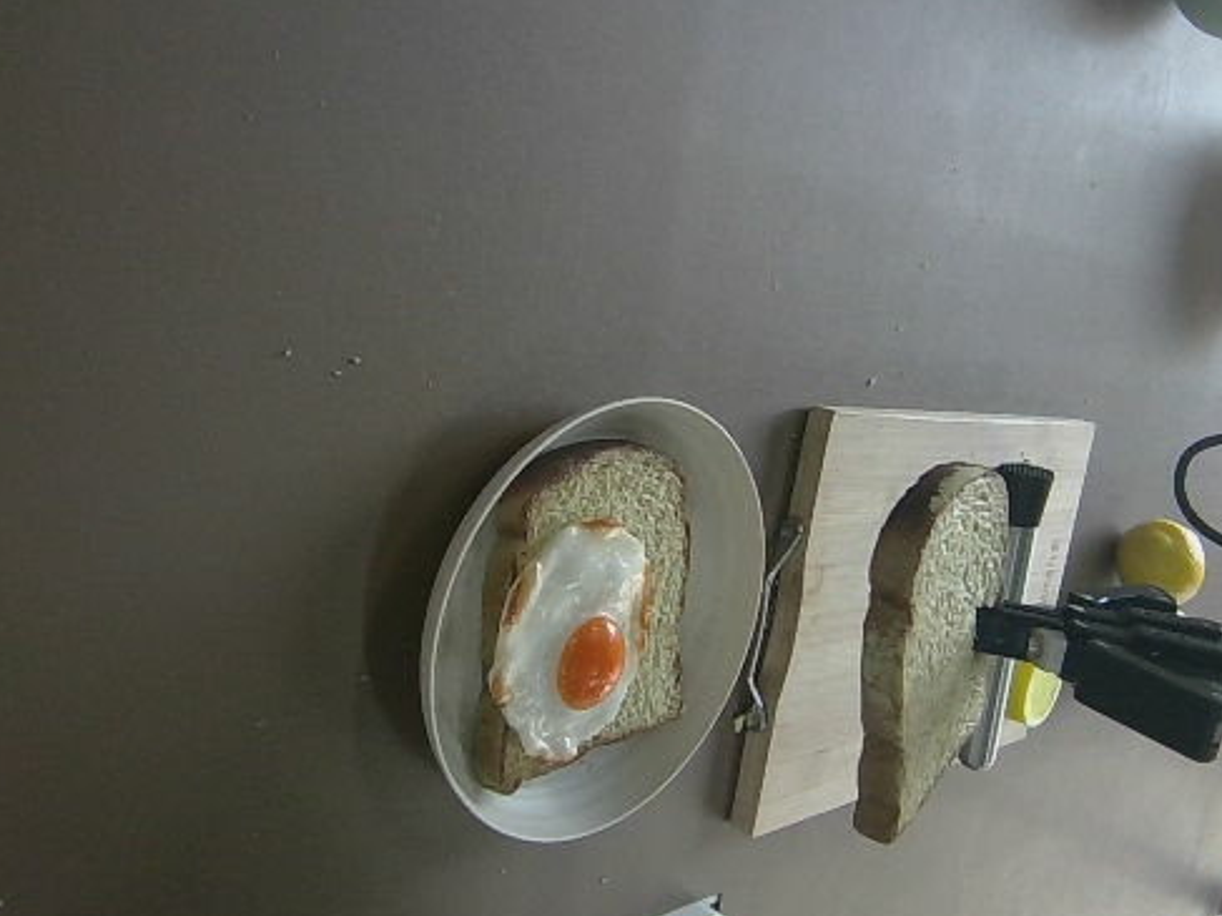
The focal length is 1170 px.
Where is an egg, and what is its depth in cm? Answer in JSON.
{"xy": [575, 613], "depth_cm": 47.7}
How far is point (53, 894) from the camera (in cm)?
38.1
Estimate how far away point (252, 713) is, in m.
0.419
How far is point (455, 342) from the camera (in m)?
0.444
